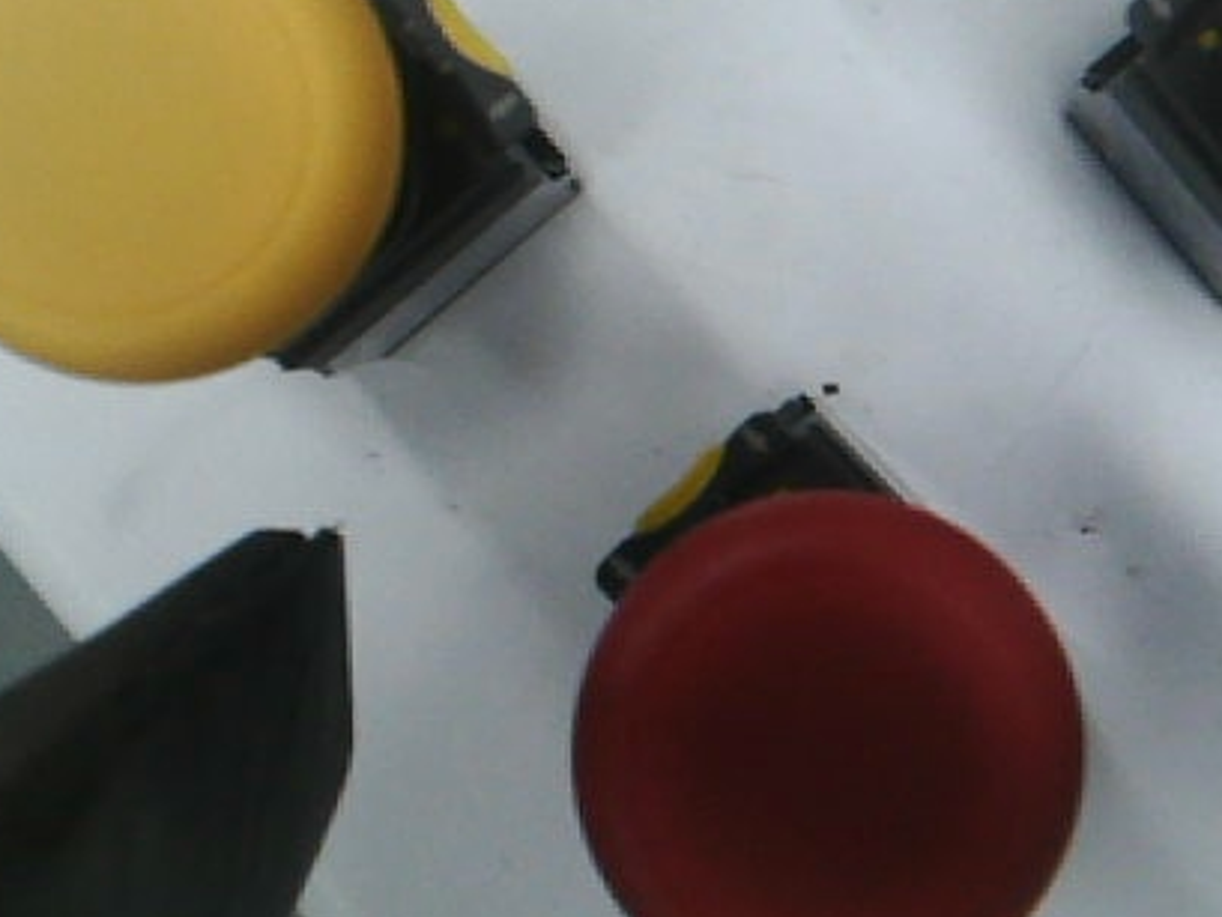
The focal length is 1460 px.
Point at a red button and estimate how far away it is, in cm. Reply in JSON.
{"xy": [832, 712], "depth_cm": 10.7}
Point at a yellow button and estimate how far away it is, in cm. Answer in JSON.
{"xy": [141, 123], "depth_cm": 10.6}
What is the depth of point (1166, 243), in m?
0.181
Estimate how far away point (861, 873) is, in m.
0.106
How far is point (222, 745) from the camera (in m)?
0.087
